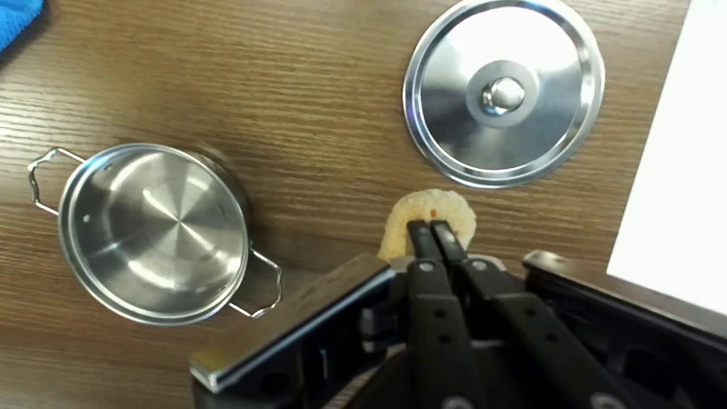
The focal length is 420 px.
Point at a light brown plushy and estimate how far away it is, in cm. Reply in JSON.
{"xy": [430, 205], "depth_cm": 18.0}
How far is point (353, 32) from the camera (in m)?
0.222
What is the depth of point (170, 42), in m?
0.229
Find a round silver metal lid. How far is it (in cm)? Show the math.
Position in the image: (506, 77)
Edges: (403, 94), (602, 94)
Span in the image = 602 - 403 = 199 px
Actual span ≈ 10.4 cm
Depth = focal length · actual span / span in the image = 420 · 10.4 / 199 = 21.9 cm
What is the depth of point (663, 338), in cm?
9.3
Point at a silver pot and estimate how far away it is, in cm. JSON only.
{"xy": [152, 212], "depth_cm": 24.5}
